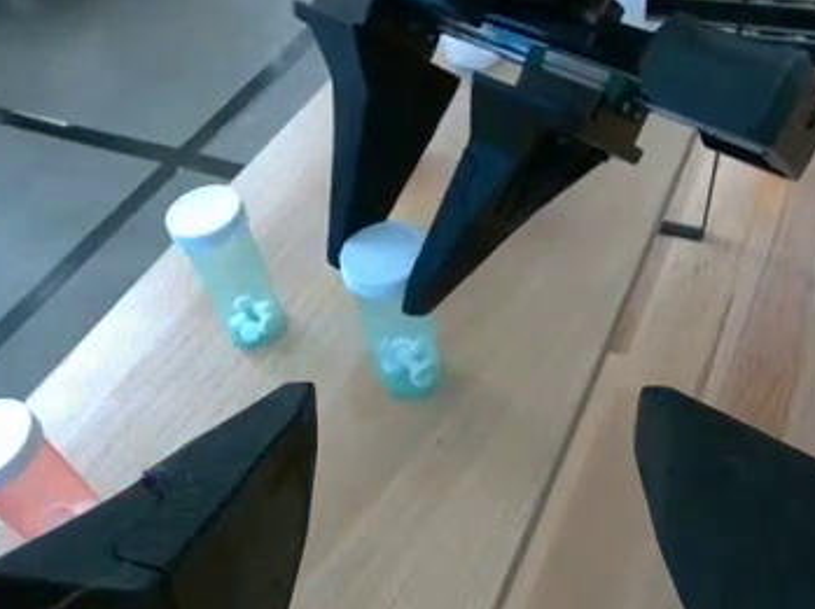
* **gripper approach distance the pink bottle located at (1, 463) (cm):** 7
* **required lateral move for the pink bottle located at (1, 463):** left
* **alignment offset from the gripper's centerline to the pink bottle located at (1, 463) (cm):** left 12, down 5
